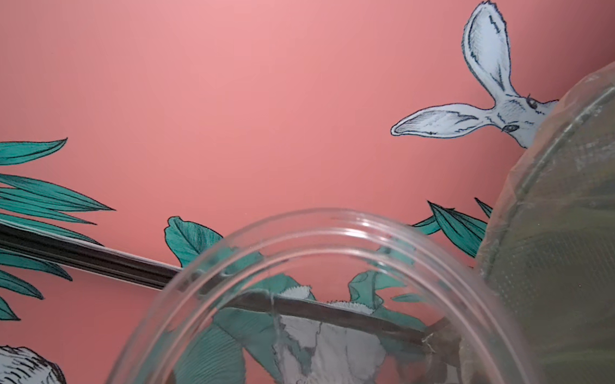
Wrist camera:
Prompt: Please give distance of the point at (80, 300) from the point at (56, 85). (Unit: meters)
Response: 0.373 m.

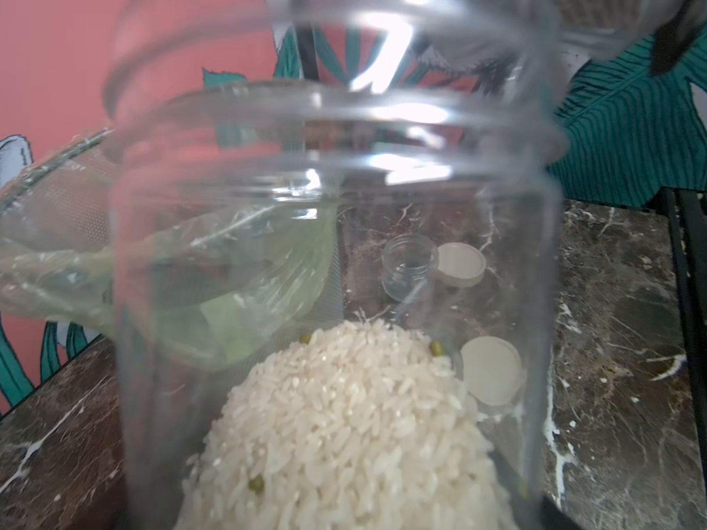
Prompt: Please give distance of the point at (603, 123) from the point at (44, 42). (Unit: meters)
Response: 0.873 m.

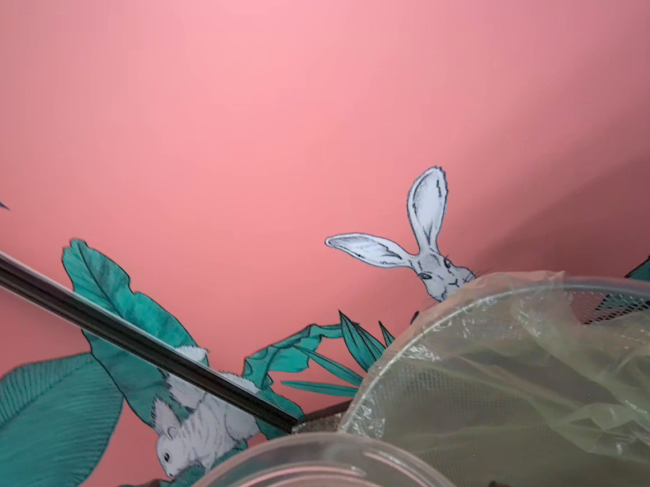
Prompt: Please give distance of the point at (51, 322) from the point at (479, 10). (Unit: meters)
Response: 0.748 m.

